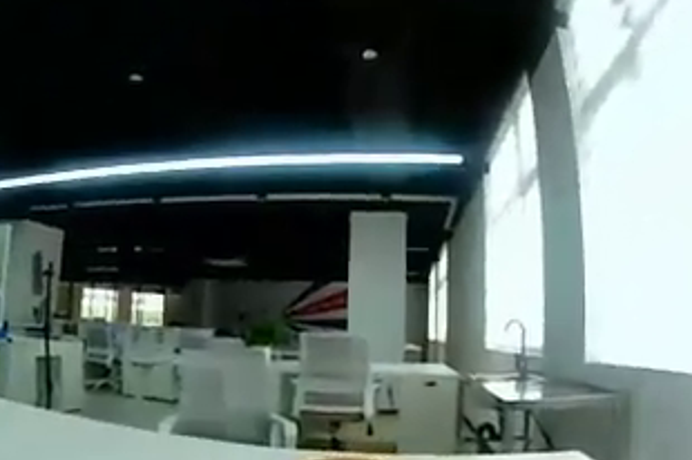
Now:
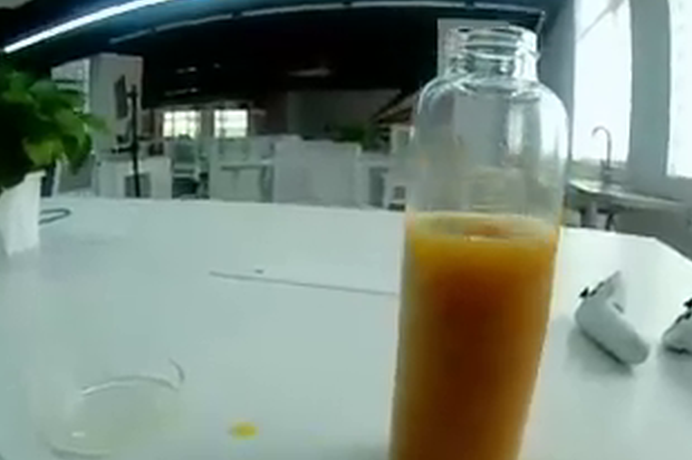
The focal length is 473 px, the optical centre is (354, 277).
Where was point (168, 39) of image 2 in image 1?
[91, 216]
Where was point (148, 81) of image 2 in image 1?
[68, 256]
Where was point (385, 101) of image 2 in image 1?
[297, 293]
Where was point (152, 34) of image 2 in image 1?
[75, 209]
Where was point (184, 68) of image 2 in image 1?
[105, 247]
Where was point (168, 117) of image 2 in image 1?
[87, 293]
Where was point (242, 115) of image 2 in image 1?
[159, 299]
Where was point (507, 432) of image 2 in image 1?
out of view
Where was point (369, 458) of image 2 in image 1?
out of view
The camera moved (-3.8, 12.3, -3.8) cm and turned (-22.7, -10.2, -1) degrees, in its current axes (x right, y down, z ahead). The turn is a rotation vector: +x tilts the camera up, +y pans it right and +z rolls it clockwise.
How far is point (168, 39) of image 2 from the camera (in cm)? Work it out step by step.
In image 1: (91, 216)
Lens distortion: too large to triangulate
Estimated depth ≈ 485.4 cm
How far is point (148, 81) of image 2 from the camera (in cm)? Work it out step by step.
In image 1: (68, 256)
Lens distortion: too large to triangulate
Estimated depth ≈ 500.5 cm
